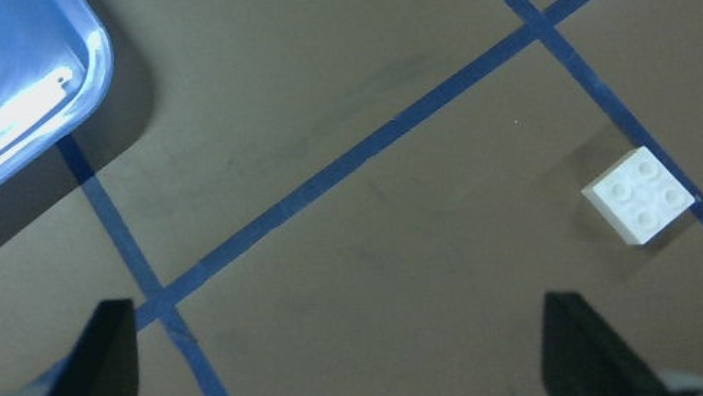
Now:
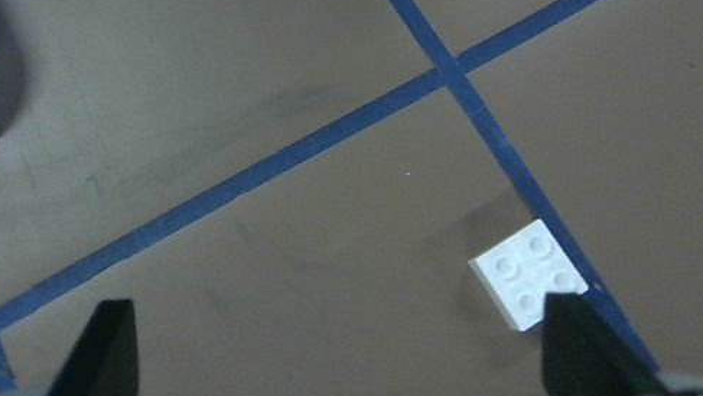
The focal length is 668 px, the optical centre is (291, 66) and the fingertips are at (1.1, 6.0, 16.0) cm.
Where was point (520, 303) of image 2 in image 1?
[638, 220]
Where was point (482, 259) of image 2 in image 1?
[599, 187]
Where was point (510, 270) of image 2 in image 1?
[624, 194]
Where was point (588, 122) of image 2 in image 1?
[672, 55]
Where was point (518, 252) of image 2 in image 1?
[629, 177]
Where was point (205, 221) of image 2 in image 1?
[341, 186]
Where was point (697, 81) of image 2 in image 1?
out of view
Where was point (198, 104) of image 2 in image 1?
[315, 85]
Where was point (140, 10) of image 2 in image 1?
[247, 7]
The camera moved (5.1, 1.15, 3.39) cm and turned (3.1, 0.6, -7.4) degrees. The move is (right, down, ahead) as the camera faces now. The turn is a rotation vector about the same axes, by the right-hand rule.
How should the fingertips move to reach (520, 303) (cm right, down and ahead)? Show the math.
In image 1: (638, 220)
Lens distortion: small
With the camera's turn undone = (638, 220) rotated by (-3.1, -0.6, 7.4) degrees = (609, 301)
Shift in x = 609 − 520 = 89 px
Pixels from centre = 609 − 291 = 318 px
Depth = (focal length × move right − pixels from centre × move ahead) ÷ shift = (668 × 5.1 − 318 × 3.39) ÷ 89 = (3406.8 − 1078.02) ÷ 89 = 2328.78 ÷ 89 = 26.2 cm
Right of the camera = (x − centre x) × depth ÷ focal length = (520 − 291) × 26.2 ÷ 668 = 9.0 cm
Down from the camera = (y − centre y) × depth ÷ focal length = (303 − 66) × 26.2 ÷ 668 = 9.3 cm
Offset = (right, down, depth) − fingertips = (9.0, 9.3, 26.2) − (1.1, 6.0, 16.0) = (7.9, 3.3, 10.2) cm
Between the fingers? no
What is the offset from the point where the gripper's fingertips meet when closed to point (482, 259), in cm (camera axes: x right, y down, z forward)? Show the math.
In image 1: (599, 187)
Lens distortion: small
With the camera's turn undone = (599, 187) rotated by (-3.1, -0.6, 7.4) degrees = (574, 263)
Shift in x = 574 − 482 = 92 px
Pixels from centre = 574 − 291 = 283 px
Depth = (focal length × move right − pixels from centre × move ahead) ÷ shift = (668 × 5.1 − 283 × 3.39) ÷ 92 = (3406.8 − 959.37) ÷ 92 = 2447.43 ÷ 92 = 26.6 cm
Right of the camera = (x − centre x) × depth ÷ focal length = (482 − 291) × 26.6 ÷ 668 = 7.6 cm
Down from the camera = (y − centre y) × depth ÷ focal length = (259 − 66) × 26.6 ÷ 668 = 7.7 cm
Offset = (right, down, depth) − fingertips = (7.6, 7.7, 26.6) − (1.1, 6.0, 16.0) = (6.5, 1.7, 10.6) cm
Between the fingers? no
